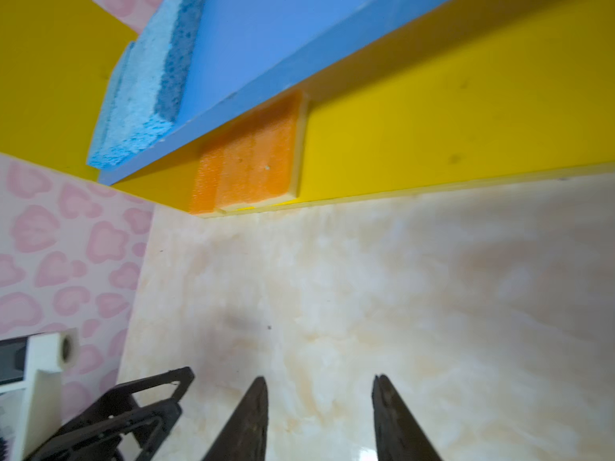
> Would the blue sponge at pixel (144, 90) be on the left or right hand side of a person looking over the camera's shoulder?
left
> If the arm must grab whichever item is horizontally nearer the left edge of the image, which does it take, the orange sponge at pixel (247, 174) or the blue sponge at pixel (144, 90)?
the blue sponge
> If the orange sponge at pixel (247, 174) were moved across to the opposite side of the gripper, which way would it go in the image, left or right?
right
